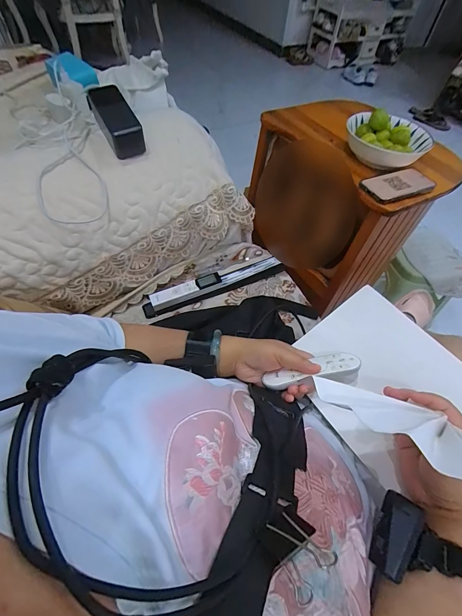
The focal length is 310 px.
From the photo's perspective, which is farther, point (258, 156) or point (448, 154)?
point (258, 156)

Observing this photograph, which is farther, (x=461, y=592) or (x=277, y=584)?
(x=461, y=592)

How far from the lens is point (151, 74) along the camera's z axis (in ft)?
3.14

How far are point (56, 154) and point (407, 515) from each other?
711 millimetres

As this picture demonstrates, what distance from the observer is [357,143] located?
686mm

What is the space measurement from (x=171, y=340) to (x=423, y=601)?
14.70 inches

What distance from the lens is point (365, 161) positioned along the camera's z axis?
684 mm

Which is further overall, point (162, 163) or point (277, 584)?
point (162, 163)

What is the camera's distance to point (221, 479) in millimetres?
237

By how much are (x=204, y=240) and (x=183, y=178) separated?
0.13 m

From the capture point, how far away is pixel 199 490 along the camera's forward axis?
21.9 centimetres

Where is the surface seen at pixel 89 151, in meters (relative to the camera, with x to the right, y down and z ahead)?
(-0.252, -0.279, 0.550)

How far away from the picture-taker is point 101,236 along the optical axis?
551 mm

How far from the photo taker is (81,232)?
0.53 m

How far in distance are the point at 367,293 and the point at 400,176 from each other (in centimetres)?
32.8

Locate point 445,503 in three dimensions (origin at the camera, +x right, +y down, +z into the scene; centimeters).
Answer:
(22.1, 20.2, 31.9)

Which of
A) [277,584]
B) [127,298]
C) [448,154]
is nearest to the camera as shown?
[277,584]

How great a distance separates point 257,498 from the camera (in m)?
0.25

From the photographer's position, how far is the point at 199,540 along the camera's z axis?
20.5 cm

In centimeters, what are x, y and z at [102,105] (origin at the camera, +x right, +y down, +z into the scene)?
(-23.0, -36.2, 55.4)

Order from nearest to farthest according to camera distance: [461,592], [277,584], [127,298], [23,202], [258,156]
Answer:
[277,584] < [461,592] < [23,202] < [127,298] < [258,156]

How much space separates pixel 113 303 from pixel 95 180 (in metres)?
0.23

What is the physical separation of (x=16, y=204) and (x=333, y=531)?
23.88 inches
